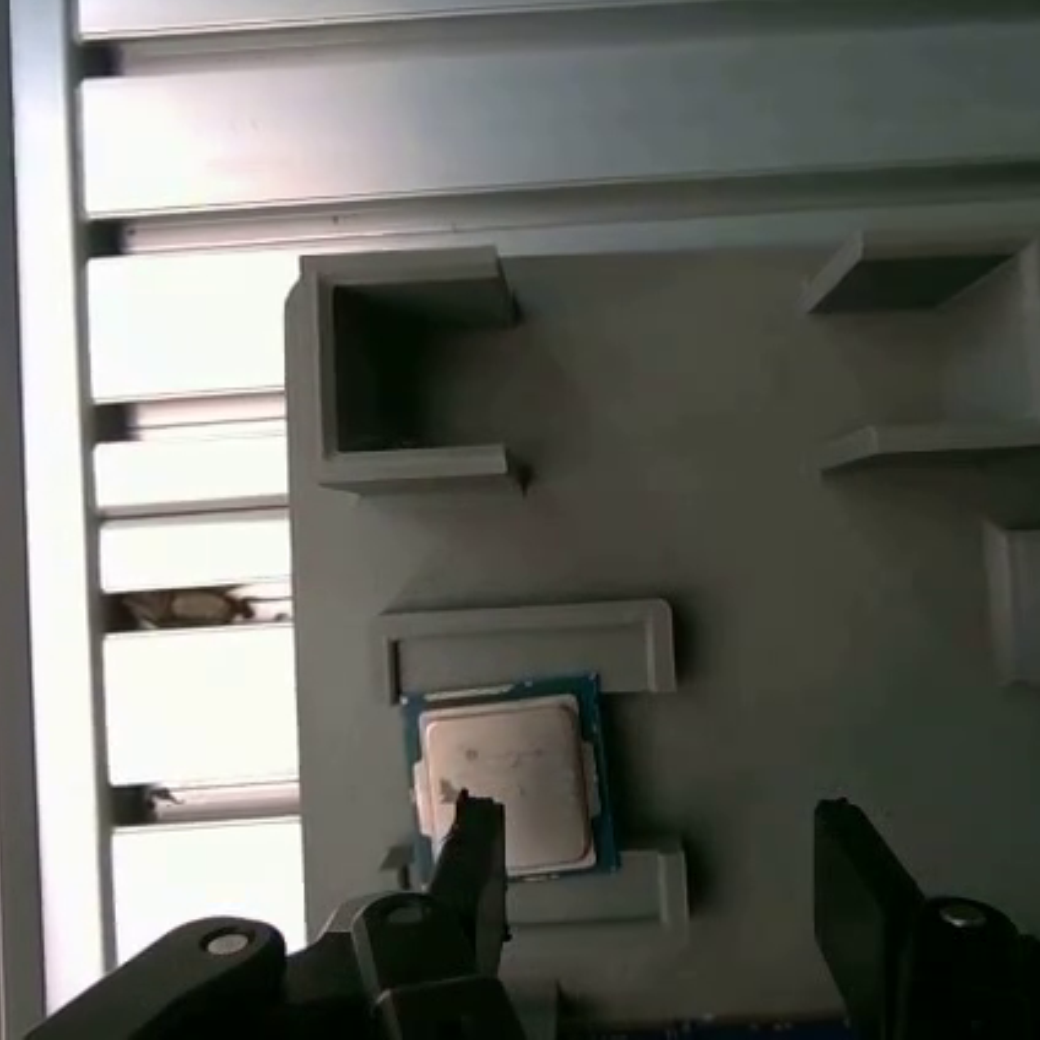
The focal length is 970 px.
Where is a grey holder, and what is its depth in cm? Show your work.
Position in the image: (982, 290)
Edges: (924, 240), (944, 452)
Size in pixels = √((944 - 924)² + (452 - 240)²) = 213 px
Actual size ≈ 3.6 cm
Depth = focal length · actual size / size in pixels = 970 · 3.6 / 213 = 16.4 cm
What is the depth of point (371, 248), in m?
0.209
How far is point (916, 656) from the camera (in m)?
0.196
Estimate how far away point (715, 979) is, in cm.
19.2
